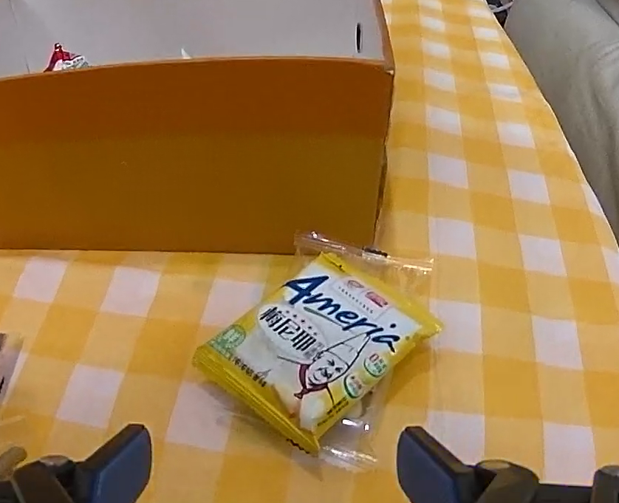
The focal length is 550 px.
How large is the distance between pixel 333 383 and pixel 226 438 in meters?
0.055

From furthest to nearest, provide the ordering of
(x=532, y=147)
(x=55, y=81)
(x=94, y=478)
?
1. (x=532, y=147)
2. (x=55, y=81)
3. (x=94, y=478)

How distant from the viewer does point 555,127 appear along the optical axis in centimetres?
39.8

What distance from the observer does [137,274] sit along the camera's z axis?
284 millimetres

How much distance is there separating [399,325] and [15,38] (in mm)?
394

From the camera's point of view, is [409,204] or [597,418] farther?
[409,204]

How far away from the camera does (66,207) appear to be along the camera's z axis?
0.273m

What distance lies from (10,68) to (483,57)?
0.413 meters

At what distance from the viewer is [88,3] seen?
1.270 feet

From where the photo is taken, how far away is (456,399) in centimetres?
23.5

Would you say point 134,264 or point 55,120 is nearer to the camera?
point 55,120

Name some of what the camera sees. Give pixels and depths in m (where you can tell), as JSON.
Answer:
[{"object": "red-wrapped snack", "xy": [67, 58]}, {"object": "orange box", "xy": [137, 162], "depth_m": 0.252}]

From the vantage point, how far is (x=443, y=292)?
0.277 m

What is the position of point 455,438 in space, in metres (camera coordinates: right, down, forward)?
(0.063, 0.078, 0.222)

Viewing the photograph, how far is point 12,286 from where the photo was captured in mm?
277

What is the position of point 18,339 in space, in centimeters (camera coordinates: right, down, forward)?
(-14.9, 4.3, 25.4)

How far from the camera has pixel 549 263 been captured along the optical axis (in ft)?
0.971

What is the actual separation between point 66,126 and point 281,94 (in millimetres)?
101
